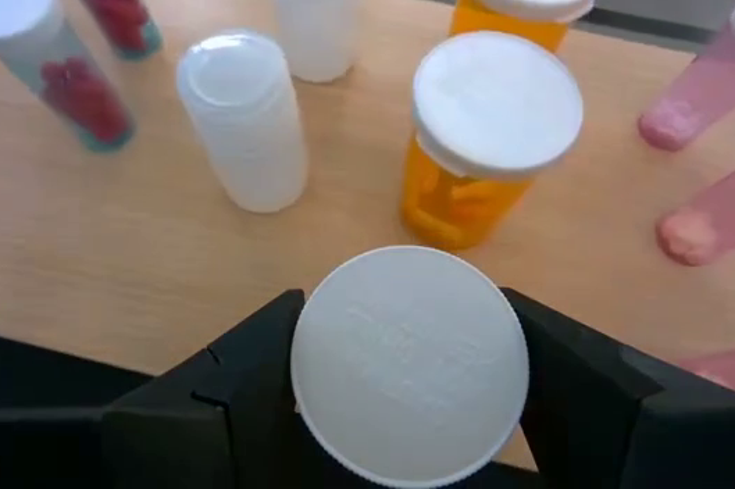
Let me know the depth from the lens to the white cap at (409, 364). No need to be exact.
Around 82 millimeters.
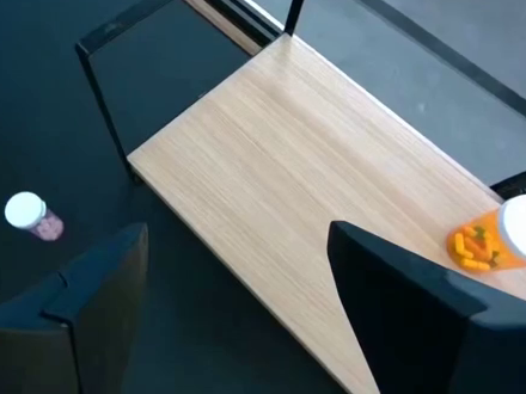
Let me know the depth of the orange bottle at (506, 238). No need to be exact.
Around 240 millimeters.
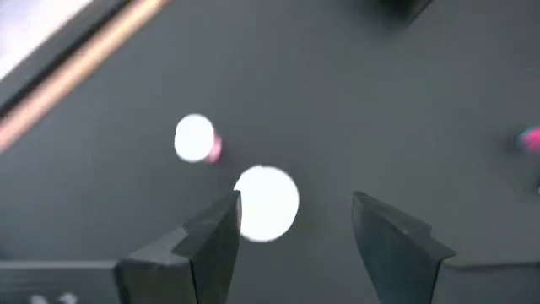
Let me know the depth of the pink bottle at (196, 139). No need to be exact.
Around 192 millimeters.
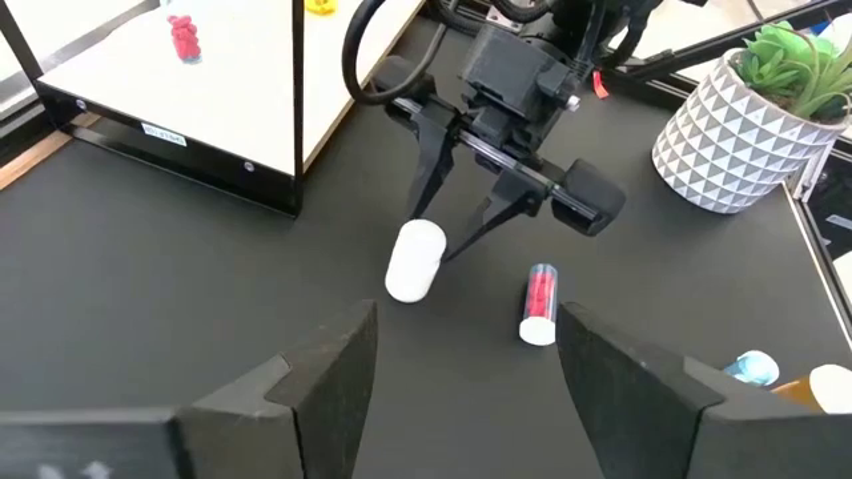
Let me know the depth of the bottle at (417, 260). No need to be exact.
Around 283 millimeters.
